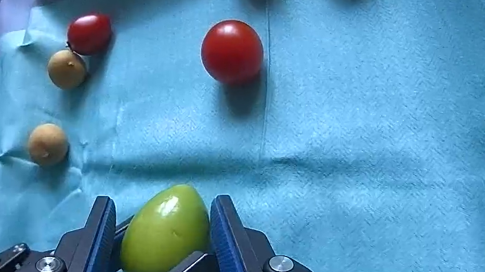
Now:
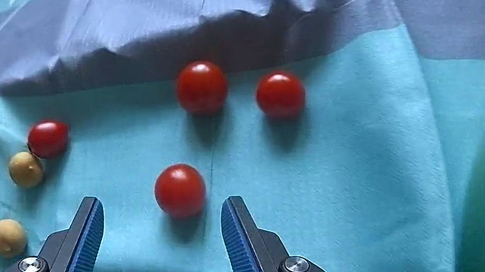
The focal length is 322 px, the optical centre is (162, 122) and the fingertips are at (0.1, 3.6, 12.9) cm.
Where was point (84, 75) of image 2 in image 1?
out of view
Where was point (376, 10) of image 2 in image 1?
out of view
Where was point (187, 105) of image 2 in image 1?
out of view
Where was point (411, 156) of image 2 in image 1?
out of view
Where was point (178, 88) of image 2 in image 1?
out of view
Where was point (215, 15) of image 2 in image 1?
out of view
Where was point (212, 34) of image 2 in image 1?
out of view
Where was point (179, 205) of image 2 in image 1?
[233, 69]
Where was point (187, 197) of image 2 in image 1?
[241, 58]
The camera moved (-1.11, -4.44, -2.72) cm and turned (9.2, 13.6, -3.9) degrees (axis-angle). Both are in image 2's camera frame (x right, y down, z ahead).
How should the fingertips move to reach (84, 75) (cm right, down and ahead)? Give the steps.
In image 1: out of view, so can't triangulate
Depth ≈ 22.2 cm
Right of the camera = (x − centre x) × depth / focal length = (84 − 162) × 22.2 / 322 = -5.4 cm
Down from the camera = (y − centre y) × depth / focal length = (75 − 122) × 22.2 / 322 = -3.2 cm
From the fingertips = (right, down, depth) − fingertips = (-5.4, -3.2, 22.2) − (0.1, 3.6, 12.9) = (-5.5, -6.8, 9.3) cm
Between the fingers? no
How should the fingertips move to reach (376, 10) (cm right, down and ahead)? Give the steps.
In image 1: out of view, so can't triangulate
Depth ≈ 14.4 cm
Right of the camera ≈ 12.1 cm
Down from the camera ≈ -6.3 cm
From the fingertips = (right, down, depth) − fingertips = (12.1, -6.3, 14.4) − (0.1, 3.6, 12.9) = (12.0, -9.9, 1.5) cm
Between the fingers? no
